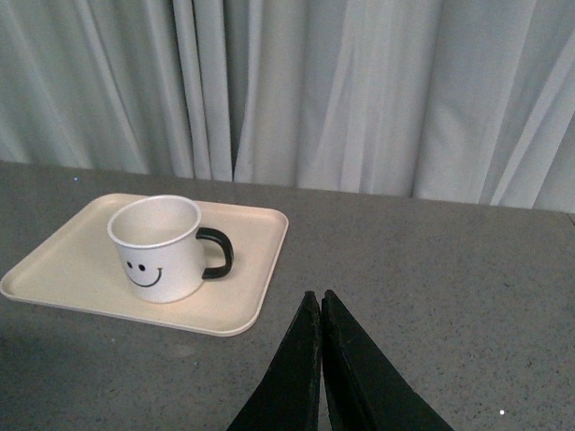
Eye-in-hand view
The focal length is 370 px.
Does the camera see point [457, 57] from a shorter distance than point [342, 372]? no
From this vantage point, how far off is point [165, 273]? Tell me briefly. Point [165, 273] sits 37.8 centimeters from the camera.
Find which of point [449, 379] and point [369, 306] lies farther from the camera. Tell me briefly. Seen from the camera, of point [449, 379] and point [369, 306] the further one is point [369, 306].
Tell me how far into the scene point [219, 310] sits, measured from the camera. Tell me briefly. Point [219, 310] appears at a camera distance of 40.2 centimeters.
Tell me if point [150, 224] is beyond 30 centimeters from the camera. yes
